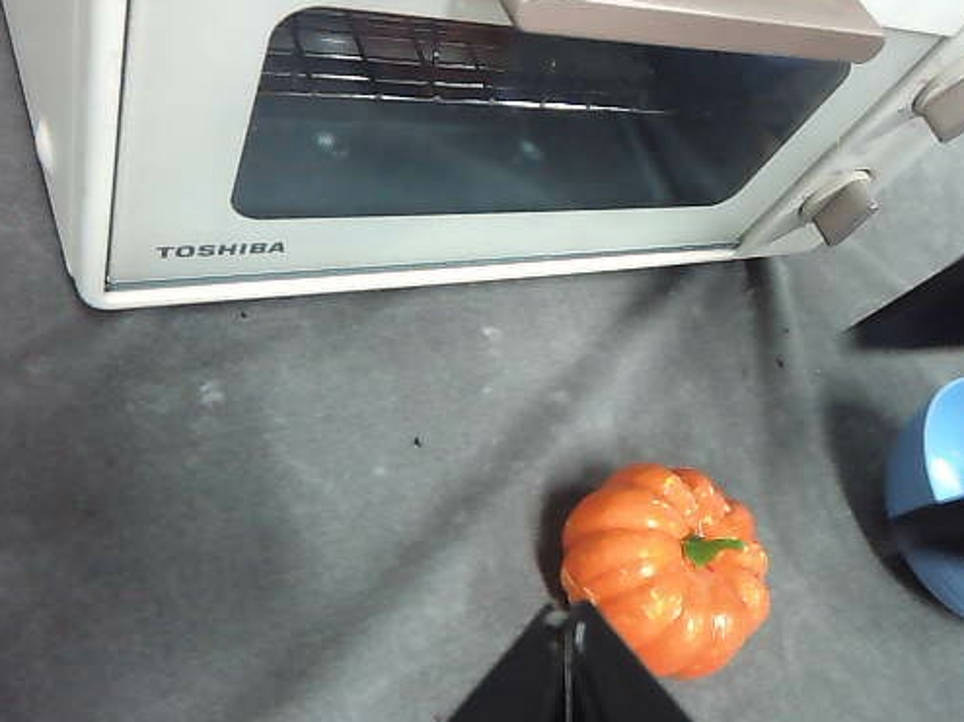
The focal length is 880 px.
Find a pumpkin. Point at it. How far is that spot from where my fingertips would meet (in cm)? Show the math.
Where the fingertips would meet: at (569, 596), depth: about 13.3 cm
Pumpkin: at (665, 553), depth: about 33.0 cm
Forward = object depth - fingertip depth = 33.0 - 13.3 = 19.7 cm
Right of the fingertips: about 3.6 cm
Down from the fingertips: about 2.4 cm
Total distance = sqrt(forward^2 + right^2 + down^2) = sqrt(19.7^2 + 3.6^2 + 2.4^2) = 20.2 cm
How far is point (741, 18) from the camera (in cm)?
24.6
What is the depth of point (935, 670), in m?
0.44
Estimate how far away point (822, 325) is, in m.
0.52
